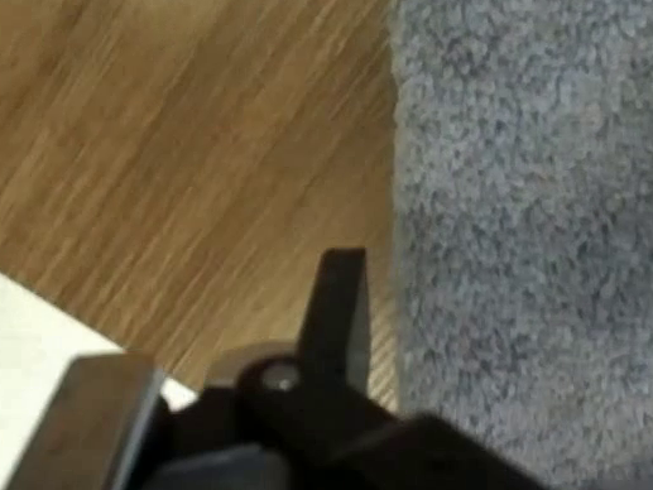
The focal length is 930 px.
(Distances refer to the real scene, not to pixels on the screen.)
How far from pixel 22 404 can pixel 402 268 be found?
1.117 metres

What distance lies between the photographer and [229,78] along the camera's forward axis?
21.4cm

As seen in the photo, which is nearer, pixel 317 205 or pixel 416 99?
pixel 416 99

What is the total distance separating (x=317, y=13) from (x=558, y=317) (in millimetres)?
88

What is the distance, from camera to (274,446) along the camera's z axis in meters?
0.109

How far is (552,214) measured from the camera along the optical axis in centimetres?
20.0

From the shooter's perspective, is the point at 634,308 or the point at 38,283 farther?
the point at 38,283

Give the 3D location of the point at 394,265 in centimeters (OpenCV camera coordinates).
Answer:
(1.6, 0.5, 22.2)

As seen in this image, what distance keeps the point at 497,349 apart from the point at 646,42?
81 mm

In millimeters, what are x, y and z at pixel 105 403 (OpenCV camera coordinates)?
(-24, 18, 112)

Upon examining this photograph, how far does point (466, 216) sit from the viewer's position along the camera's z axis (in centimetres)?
20.6

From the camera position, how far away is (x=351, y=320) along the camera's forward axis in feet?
0.435

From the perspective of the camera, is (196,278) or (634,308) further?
(196,278)

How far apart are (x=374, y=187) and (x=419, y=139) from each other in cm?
2.2

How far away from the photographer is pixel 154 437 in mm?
110

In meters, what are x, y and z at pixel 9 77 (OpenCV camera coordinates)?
(-0.072, -0.039, 0.225)

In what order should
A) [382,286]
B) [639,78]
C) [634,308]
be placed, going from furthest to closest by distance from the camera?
[382,286], [634,308], [639,78]

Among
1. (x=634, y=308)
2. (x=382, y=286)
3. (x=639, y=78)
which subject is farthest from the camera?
(x=382, y=286)

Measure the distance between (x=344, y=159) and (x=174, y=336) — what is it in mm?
69

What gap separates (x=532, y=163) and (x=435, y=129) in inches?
0.89

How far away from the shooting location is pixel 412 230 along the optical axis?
213 millimetres

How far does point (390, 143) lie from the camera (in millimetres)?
213

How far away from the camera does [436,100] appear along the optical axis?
197mm
